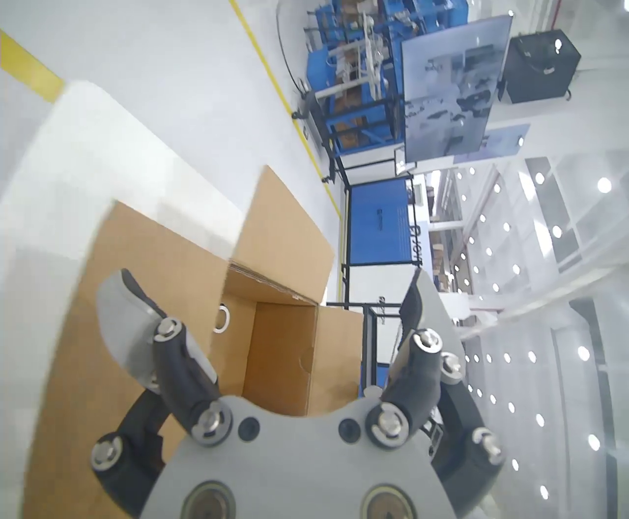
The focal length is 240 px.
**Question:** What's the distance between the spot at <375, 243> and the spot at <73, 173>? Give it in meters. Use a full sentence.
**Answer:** The spot at <375, 243> and the spot at <73, 173> are 3.533 m apart.

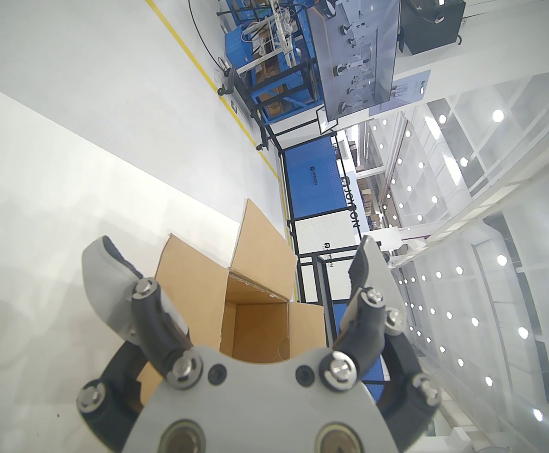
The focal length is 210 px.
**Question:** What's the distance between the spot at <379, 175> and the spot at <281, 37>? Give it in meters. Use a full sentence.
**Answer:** The spot at <379, 175> and the spot at <281, 37> are 4.304 m apart.

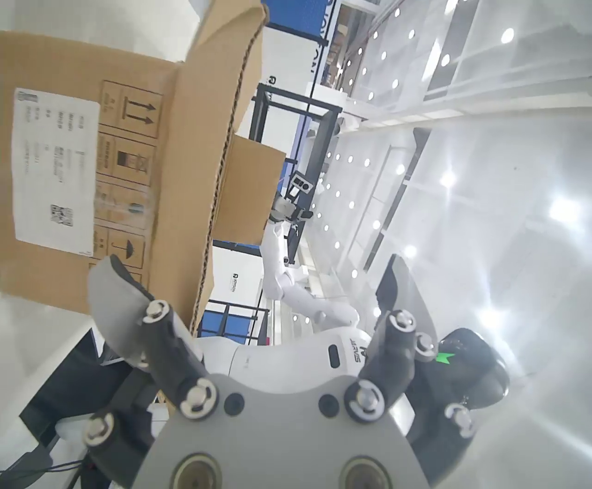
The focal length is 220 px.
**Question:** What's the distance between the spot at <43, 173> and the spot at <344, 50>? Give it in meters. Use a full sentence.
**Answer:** The spot at <43, 173> and the spot at <344, 50> are 6.777 m apart.

